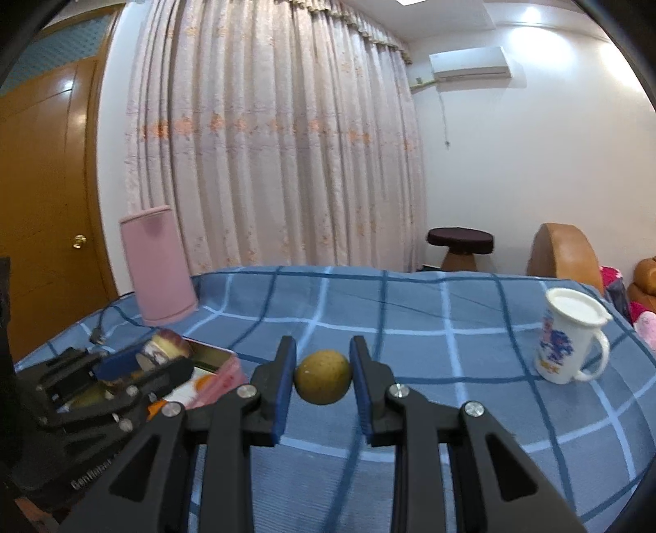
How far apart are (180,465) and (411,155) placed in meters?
2.539

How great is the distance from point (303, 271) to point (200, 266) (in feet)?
2.617

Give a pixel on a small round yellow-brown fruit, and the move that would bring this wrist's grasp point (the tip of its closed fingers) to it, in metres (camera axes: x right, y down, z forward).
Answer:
(324, 379), offset (0.001, 0.005, -0.029)

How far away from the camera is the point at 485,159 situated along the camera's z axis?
5.867 ft

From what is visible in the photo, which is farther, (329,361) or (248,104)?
(248,104)

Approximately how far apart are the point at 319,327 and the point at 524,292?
13.97 inches

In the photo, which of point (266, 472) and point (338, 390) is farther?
point (266, 472)

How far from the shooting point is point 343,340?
1.144 ft

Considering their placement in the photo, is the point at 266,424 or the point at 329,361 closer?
the point at 266,424

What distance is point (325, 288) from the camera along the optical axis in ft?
1.454

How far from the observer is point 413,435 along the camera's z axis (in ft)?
0.183

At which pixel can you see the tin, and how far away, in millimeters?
(224, 369), 235 millimeters

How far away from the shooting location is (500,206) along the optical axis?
1.844m

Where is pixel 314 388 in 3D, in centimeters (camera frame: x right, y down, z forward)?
(-0.3, 4.5, 10.0)

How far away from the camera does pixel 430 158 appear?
2.165 meters

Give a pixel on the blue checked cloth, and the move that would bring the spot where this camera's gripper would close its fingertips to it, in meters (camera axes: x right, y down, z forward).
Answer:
[451,328], offset (0.194, 0.035, 0.204)

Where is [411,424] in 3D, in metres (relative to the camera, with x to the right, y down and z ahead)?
(0.026, 0.041, 0.060)

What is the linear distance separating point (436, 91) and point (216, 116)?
2.211 metres

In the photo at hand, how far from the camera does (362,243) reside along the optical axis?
183.3cm

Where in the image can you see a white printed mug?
(568, 340)

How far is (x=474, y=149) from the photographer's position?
6.006 ft
